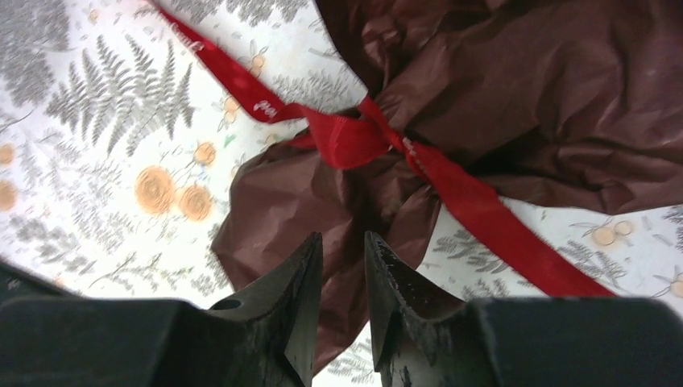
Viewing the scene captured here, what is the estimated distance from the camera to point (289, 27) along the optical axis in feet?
0.807

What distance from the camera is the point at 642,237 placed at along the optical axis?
0.643 ft

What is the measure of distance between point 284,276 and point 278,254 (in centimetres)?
12.0

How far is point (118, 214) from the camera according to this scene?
293mm

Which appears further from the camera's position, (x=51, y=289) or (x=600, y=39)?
(x=51, y=289)

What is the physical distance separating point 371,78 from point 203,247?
0.187 meters

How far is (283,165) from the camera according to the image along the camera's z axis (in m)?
0.205

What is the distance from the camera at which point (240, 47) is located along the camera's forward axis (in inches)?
10.11

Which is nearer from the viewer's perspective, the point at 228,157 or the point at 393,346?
the point at 393,346

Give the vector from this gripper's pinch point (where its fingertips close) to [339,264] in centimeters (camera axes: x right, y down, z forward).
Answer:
(-0.2, 2.1, 5.6)

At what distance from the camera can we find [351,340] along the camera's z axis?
0.194 metres

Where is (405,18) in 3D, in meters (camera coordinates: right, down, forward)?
(0.031, -0.090, 0.175)

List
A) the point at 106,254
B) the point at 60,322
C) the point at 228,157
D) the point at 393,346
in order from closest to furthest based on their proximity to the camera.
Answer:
1. the point at 60,322
2. the point at 393,346
3. the point at 228,157
4. the point at 106,254

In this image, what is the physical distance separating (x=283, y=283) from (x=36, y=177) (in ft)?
1.160

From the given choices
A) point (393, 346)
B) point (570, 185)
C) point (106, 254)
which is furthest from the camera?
point (106, 254)

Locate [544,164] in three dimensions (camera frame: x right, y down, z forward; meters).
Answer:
(0.093, -0.016, 0.161)

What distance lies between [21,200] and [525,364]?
0.433 metres

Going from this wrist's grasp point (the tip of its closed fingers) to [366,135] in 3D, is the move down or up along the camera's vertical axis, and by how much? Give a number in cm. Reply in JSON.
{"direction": "up", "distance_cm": 4.8}

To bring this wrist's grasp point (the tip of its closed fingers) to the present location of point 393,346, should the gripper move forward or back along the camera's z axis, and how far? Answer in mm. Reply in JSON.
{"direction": "back", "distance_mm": 87}

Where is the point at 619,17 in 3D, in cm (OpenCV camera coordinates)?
(10.4, -6.8, 13.1)

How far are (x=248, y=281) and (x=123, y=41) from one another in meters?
0.229

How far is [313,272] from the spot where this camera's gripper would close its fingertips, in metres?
0.042

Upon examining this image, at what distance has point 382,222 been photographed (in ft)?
0.653

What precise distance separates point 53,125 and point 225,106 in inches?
7.00

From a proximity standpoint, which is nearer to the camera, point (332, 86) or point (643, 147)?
point (643, 147)

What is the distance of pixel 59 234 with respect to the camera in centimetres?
31.2

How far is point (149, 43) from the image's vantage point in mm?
278
